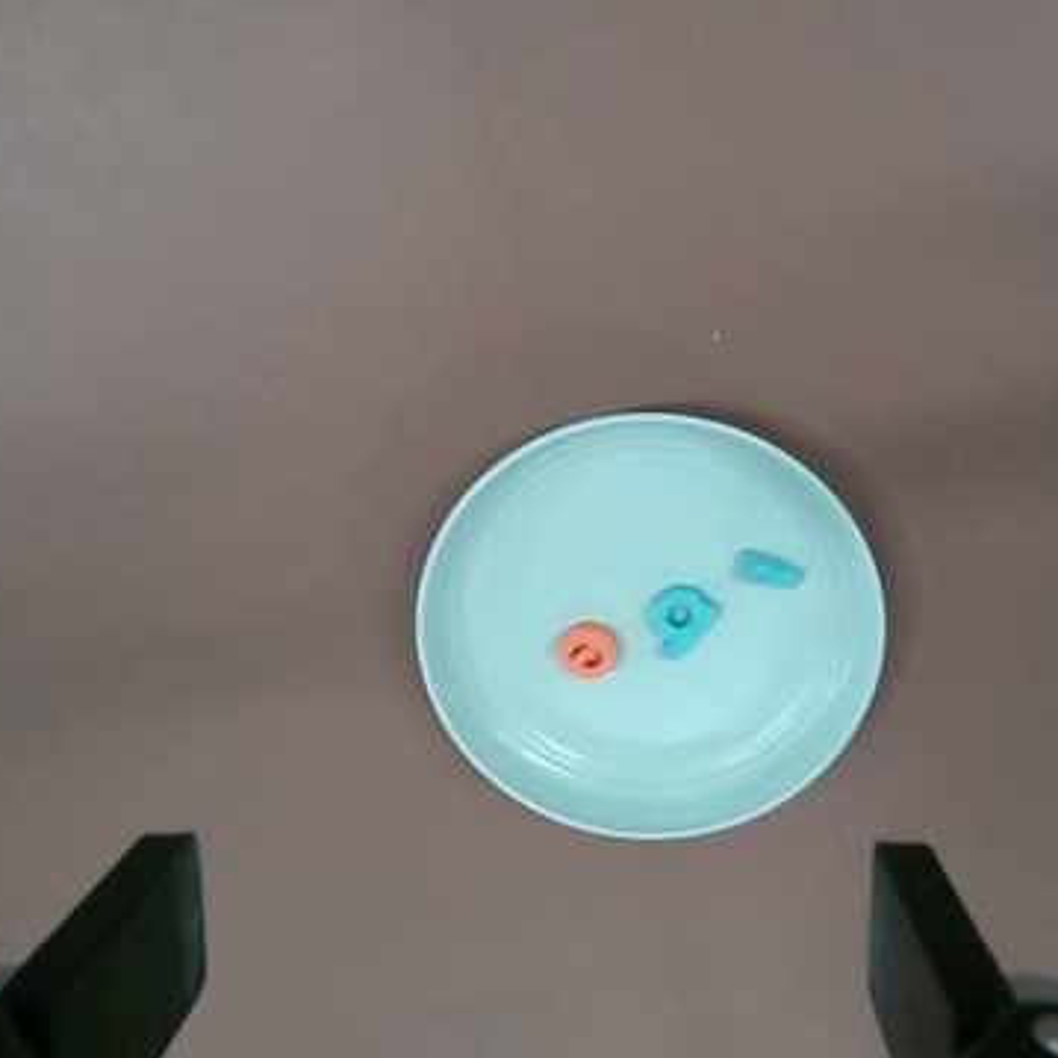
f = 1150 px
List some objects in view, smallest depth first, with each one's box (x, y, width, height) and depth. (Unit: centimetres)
1. blue plastic letter: [737, 551, 68, 38], 48.9 cm
2. light turquoise plate: [416, 413, 468, 427], 49.3 cm
3. blue plastic letter: [648, 584, 71, 76], 50.4 cm

